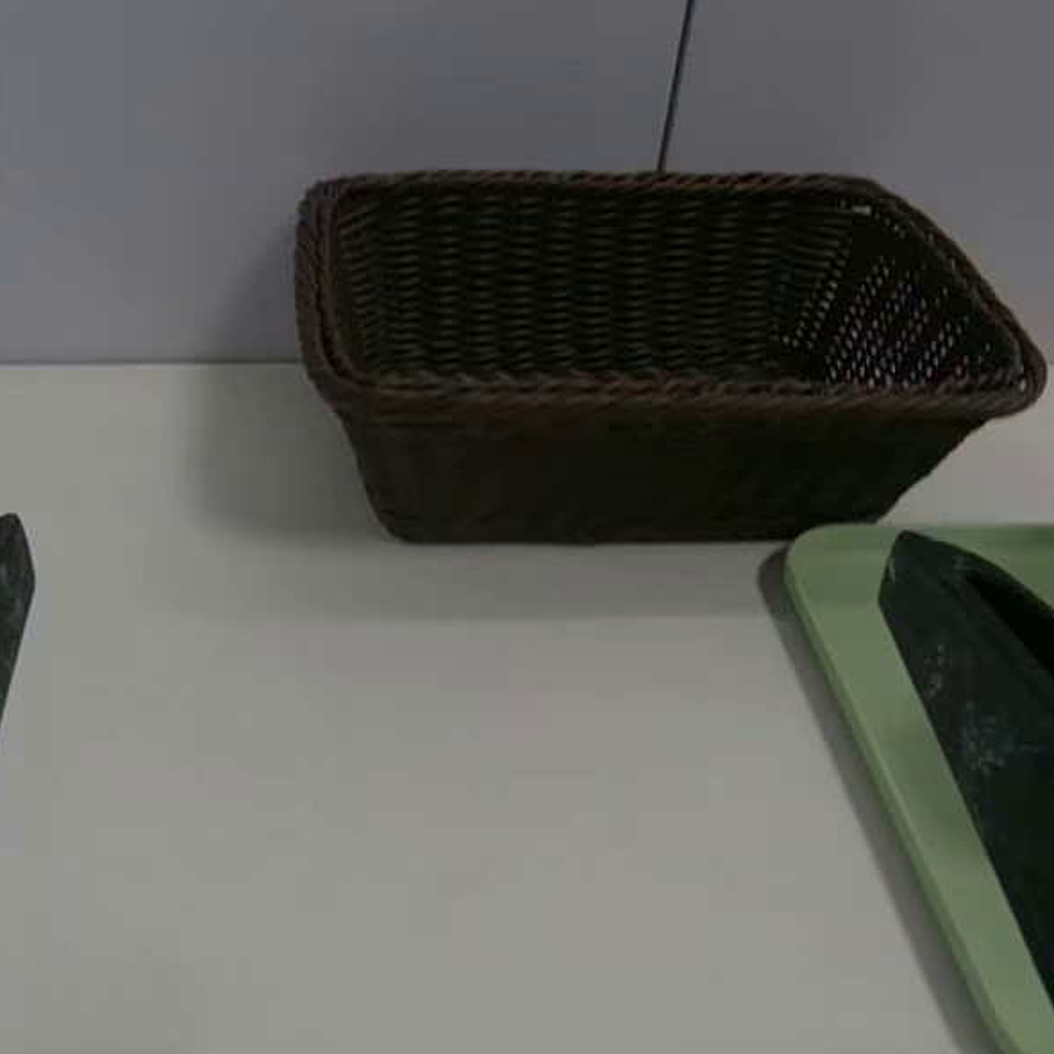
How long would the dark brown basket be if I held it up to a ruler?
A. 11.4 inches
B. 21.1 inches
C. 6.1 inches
A. 11.4 inches

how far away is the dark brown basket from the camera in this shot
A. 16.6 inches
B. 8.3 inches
A. 16.6 inches

